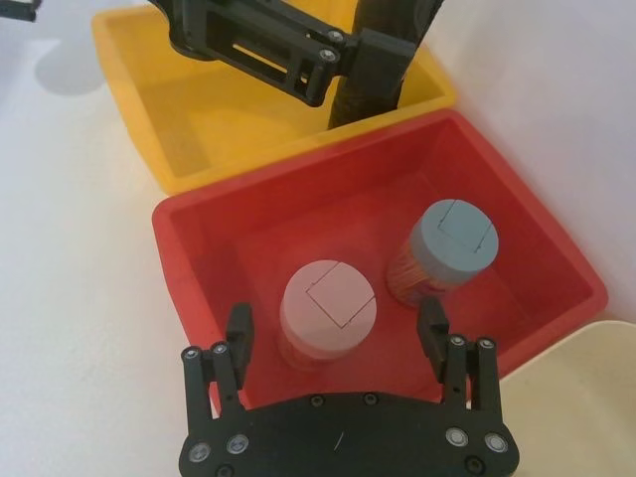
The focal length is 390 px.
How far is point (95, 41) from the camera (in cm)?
28.0
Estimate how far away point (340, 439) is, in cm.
10.2
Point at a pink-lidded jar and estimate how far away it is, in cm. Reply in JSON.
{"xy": [328, 303], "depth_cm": 20.2}
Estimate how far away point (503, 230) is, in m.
0.295
